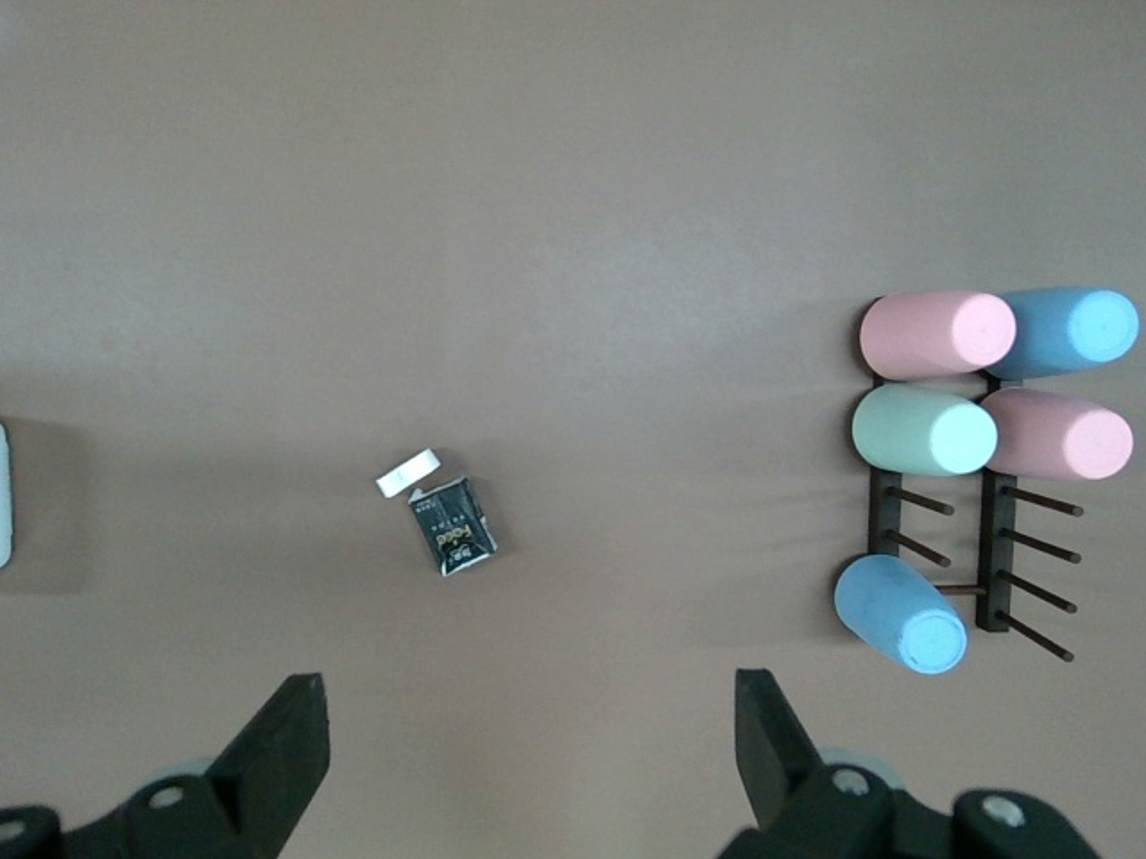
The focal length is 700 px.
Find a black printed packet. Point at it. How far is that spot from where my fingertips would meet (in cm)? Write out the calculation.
Where the fingertips would meet: pixel (531, 684), depth ~ 16.4 cm
Black printed packet: pixel (448, 510), depth ~ 60.4 cm
Ahead = object depth - fingertip depth = 60.4 - 16.4 = 44.0 cm
Right of the fingertips ~ -10.1 cm
Down from the fingertips ~ 0.9 cm
Total distance = sqrt(ahead**2 + right**2 + down**2) = sqrt(44.0**2 + (-10.1)**2 + 0.9**2) = 45.2 cm
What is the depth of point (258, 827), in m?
0.118
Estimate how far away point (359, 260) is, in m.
0.608
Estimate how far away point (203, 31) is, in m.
0.587
